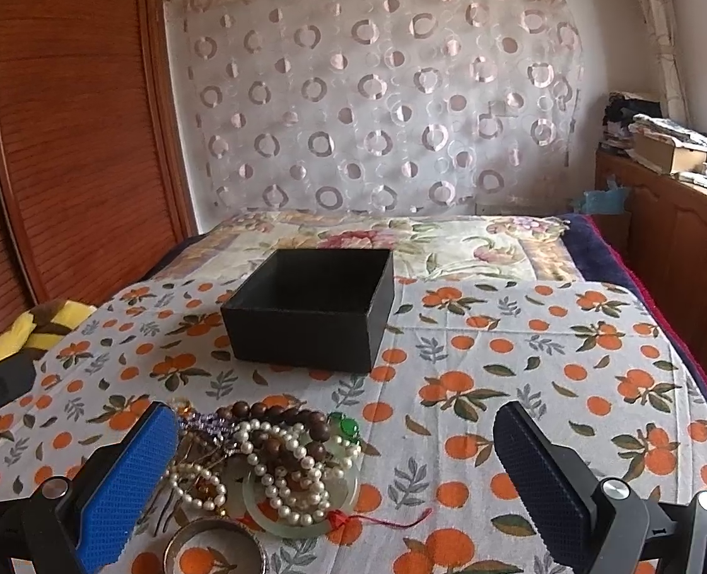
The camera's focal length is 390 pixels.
Query: distance from camera to point (496, 209) in centimetres?
Result: 209 centimetres
Query: What distance is point (434, 232) from the camera at in centimetres?
Result: 132 centimetres
Query: Distance from camera to point (542, 261) minus distance to point (109, 394): what is it in centimetres?
Result: 78 centimetres
